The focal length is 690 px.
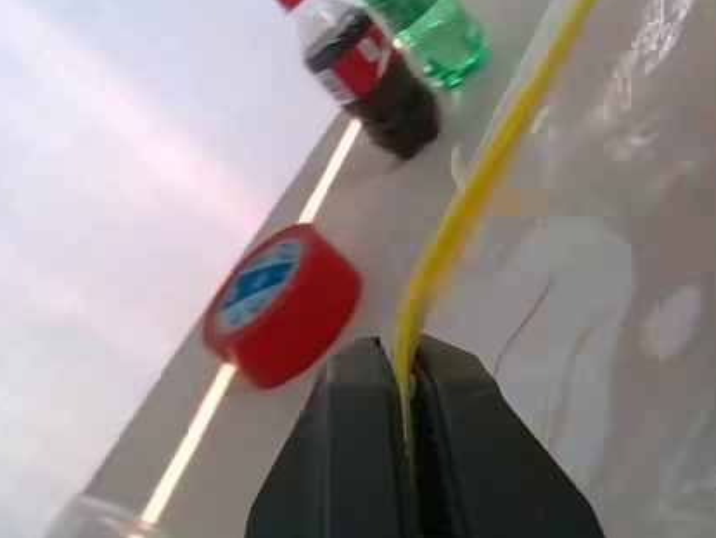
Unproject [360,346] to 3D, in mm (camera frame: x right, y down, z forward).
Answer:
(0, 11, 91)

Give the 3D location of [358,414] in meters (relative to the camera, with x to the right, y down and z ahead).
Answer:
(0.000, 0.016, 0.073)

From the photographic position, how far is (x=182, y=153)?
82.5 cm

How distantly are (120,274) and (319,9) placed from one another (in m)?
0.43

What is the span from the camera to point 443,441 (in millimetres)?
69

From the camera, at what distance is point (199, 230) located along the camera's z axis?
2.771ft

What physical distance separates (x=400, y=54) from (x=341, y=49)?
0.05m

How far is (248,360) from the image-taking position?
43.7cm

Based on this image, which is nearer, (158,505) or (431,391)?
(431,391)

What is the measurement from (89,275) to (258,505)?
2.516ft

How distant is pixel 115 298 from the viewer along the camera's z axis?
793mm

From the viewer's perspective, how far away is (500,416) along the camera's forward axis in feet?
0.24

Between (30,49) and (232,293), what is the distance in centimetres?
43.2

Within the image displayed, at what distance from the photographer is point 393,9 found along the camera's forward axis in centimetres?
52.5

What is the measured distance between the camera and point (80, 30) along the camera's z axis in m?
0.75

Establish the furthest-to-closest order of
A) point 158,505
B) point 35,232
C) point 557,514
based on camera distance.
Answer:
point 35,232, point 158,505, point 557,514

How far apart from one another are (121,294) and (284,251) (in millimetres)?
402

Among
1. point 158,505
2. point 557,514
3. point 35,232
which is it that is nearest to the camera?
point 557,514

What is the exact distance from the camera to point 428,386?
7.8 centimetres

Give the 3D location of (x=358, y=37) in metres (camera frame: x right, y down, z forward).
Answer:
(0.000, -0.160, 0.480)

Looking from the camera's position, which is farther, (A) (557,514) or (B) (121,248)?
(B) (121,248)

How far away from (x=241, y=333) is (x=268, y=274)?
51mm

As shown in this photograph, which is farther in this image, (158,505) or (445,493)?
(158,505)
